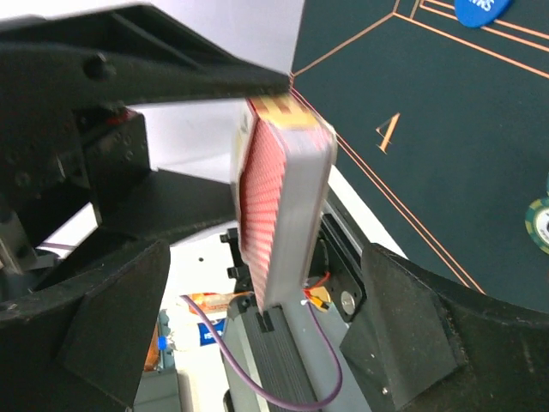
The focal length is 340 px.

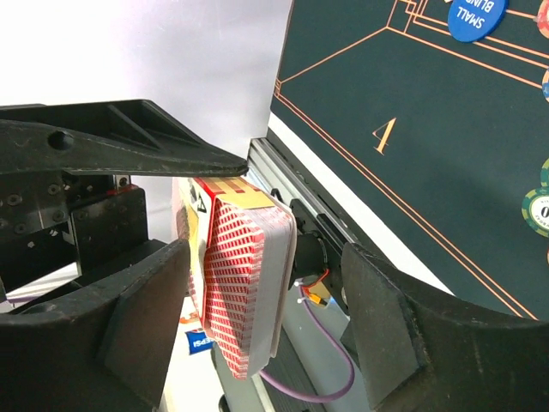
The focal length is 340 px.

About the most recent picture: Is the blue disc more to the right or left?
right
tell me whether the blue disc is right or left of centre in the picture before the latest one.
right
